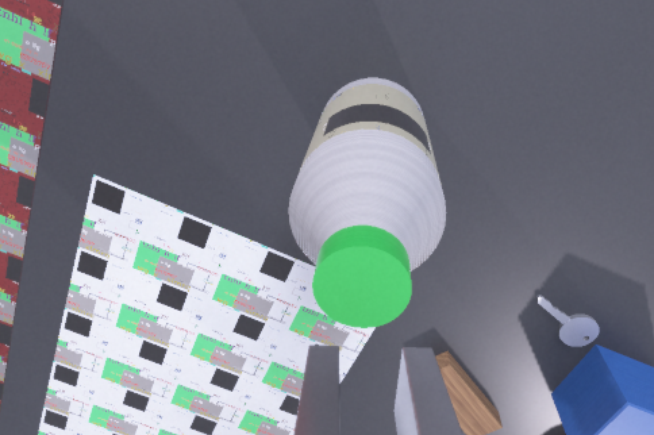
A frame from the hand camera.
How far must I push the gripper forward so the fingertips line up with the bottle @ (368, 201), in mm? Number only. 73
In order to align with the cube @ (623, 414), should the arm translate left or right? right
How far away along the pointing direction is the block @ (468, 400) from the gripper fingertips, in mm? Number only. 176
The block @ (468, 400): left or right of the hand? right
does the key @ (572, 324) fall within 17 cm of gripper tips No
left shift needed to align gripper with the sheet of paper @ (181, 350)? Yes
